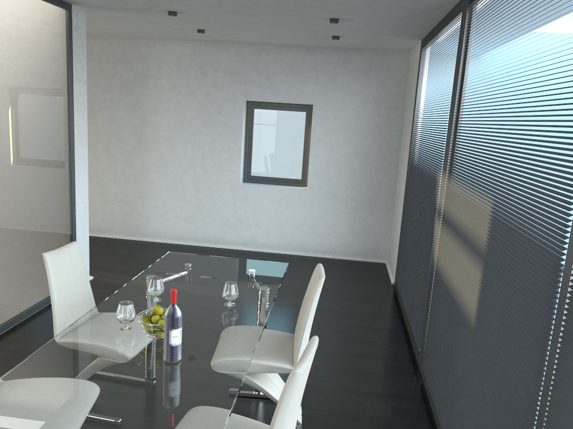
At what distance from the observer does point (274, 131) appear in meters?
6.67

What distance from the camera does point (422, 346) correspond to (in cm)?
378

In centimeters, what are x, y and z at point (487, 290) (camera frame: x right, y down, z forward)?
(93, 35, 231)

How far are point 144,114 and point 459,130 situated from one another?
4584 millimetres

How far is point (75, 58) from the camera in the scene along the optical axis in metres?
4.64

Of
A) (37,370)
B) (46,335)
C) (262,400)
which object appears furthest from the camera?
(46,335)

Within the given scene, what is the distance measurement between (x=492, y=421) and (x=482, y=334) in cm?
39

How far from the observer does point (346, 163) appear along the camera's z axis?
6427 mm

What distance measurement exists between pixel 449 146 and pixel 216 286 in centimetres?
184

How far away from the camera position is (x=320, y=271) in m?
2.87

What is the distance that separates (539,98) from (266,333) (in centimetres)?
201

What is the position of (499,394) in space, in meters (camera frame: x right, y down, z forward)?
(0.88, 0.74, 2.04)

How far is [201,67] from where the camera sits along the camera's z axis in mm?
6412

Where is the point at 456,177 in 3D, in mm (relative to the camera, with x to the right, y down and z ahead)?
(1071, -234, 3118)

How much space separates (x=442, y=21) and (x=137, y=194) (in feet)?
14.8

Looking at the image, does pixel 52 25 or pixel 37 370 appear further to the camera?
pixel 52 25

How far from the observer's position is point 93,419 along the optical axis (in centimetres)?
174

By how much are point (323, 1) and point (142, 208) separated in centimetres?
412

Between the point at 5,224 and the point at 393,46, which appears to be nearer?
the point at 5,224

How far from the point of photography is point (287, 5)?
4.00 metres

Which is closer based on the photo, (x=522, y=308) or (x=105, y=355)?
(x=522, y=308)

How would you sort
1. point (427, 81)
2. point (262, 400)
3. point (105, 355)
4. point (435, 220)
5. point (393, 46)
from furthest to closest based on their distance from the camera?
1. point (393, 46)
2. point (427, 81)
3. point (435, 220)
4. point (262, 400)
5. point (105, 355)

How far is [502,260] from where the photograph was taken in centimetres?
214
